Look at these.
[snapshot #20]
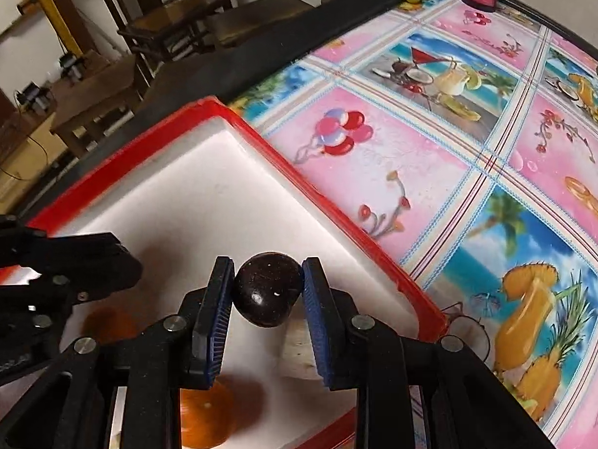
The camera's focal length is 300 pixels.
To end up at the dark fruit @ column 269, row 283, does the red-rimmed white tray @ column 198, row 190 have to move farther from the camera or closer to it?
Closer.
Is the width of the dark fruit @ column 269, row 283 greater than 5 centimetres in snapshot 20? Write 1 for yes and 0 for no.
0
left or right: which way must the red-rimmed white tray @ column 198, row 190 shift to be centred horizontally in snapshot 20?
Right.
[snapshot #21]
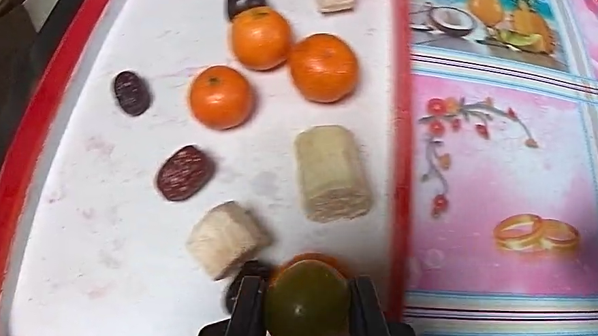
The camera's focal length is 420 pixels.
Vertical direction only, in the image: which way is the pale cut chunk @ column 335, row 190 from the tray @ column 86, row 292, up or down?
Up.
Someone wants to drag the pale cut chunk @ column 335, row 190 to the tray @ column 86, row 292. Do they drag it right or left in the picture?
Left.
